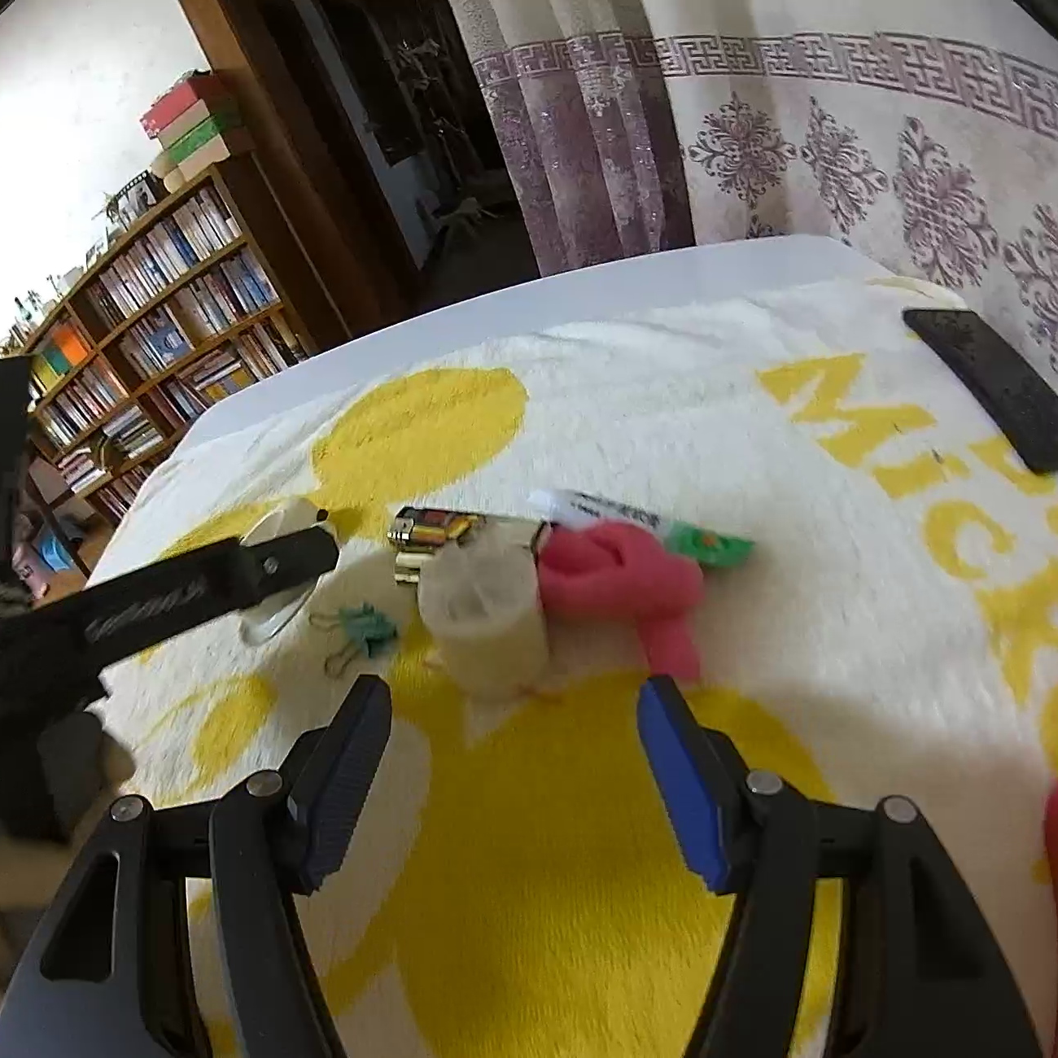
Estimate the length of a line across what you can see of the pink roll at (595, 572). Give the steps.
Physical size ≈ 5.6 cm
Opposite edges: (543, 544), (687, 622)
Apparent size = √((687 - 543)² + (622 - 544)²) = 164 px
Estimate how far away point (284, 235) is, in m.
1.204
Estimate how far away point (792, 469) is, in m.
0.193
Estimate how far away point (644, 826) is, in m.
0.127
